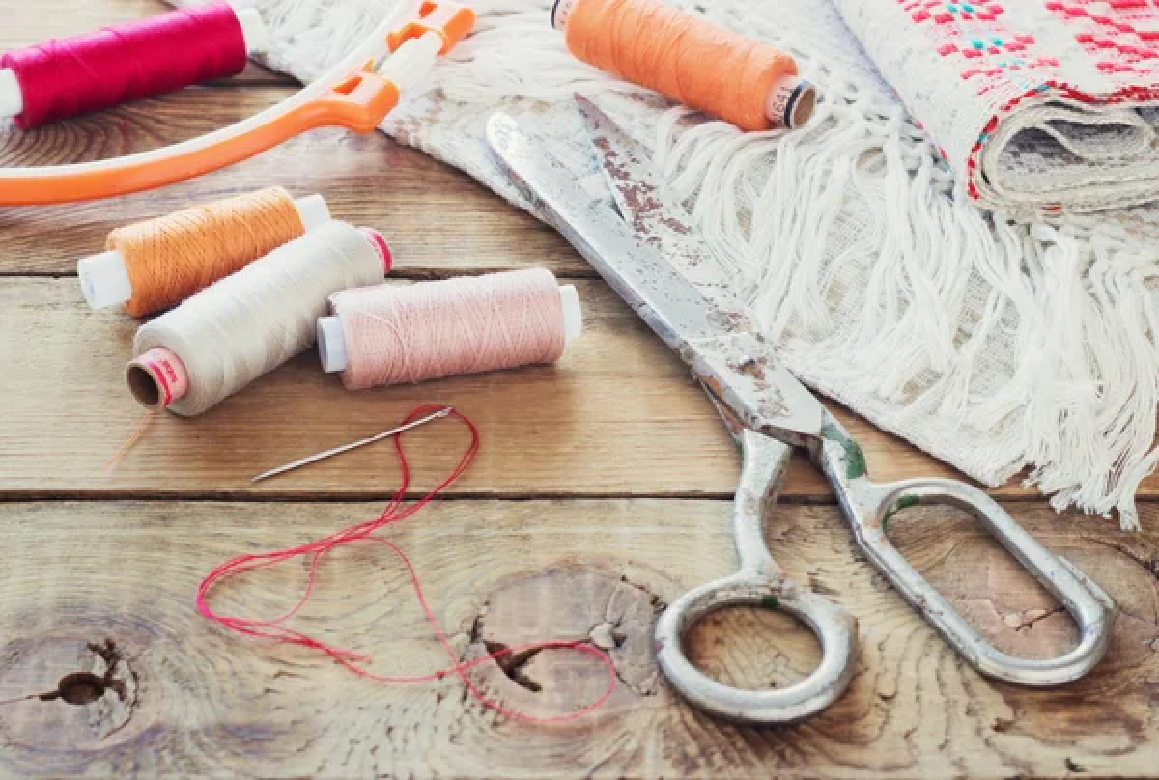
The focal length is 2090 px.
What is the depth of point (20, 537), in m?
0.466
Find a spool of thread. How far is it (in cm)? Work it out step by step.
Pixel: (447, 327)
Edges: (319, 344), (580, 311)
Size in pixels = sqrt((580 - 319)^2 + (344 - 311)^2) = 263 px
Actual size: about 6.4 cm
Depth = focal length * actual size / size in pixels = 2090 * 6.4 / 263 = 50.9 cm
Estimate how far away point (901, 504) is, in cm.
47.2
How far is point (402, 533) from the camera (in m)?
0.470
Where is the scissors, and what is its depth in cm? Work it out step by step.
Pixel: (771, 437)
Edges: (510, 118), (1038, 686)
Size in pixels = sqrt((1038 - 510)^2 + (686 - 118)^2) = 776 px
Actual size: about 18.1 cm
Depth = focal length * actual size / size in pixels = 2090 * 18.1 / 776 = 48.7 cm
